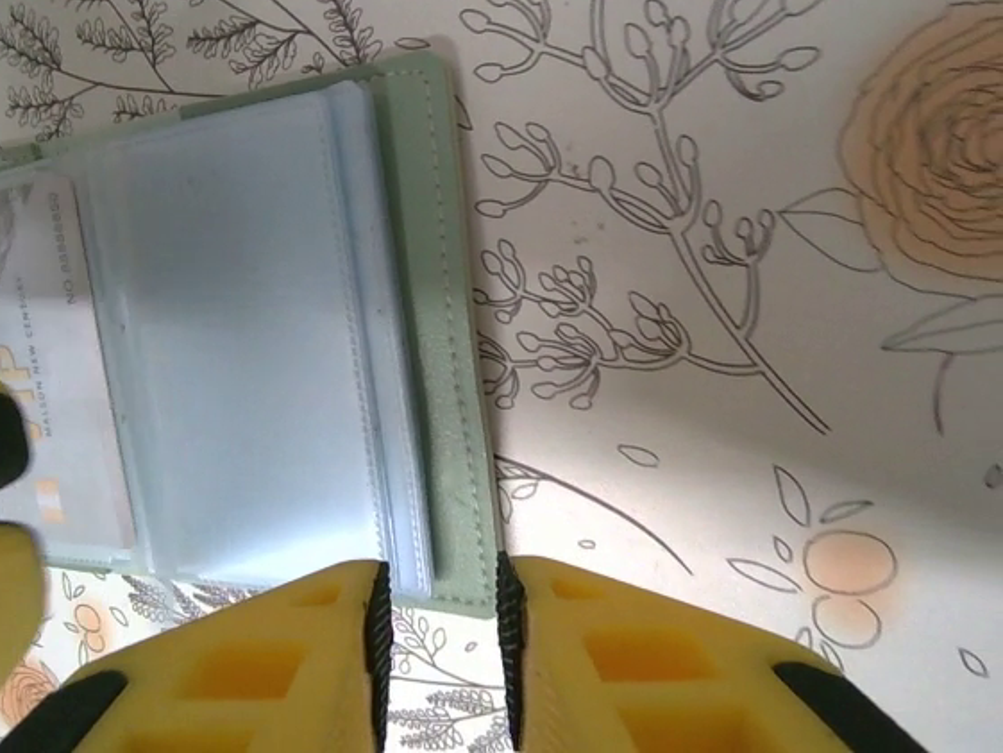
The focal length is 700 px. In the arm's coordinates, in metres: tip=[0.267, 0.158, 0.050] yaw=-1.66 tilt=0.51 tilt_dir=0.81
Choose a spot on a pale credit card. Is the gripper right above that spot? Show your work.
Pale credit card: at (27, 360)
Where the gripper would land: (527, 491)
Gap right in the image ≈ -0.120 m
Gap up in the image ≈ 0.018 m
Image right, in the arm's axes = (cos(yaw), sin(yaw)) = (cos(-1.66), sin(-1.66)) = (-0.089, -0.996)
Image up, in the arm's axes = (-sin(yaw), cos(yaw)) = (0.996, -0.089)
Move = gap right × image right + gap up × image up = -0.120 × (-0.089, -0.996) + 0.018 × (0.996, -0.089) = (0.029, 0.118) m
New position = tip + move = (0.267, 0.158) + (0.029, 0.118) = (0.296, 0.276) m
Length of the move = √(0.029² + 0.118²) = 0.122 m
Lined up (within 0.02 m)? 0.122 ≥ 0.02, so no
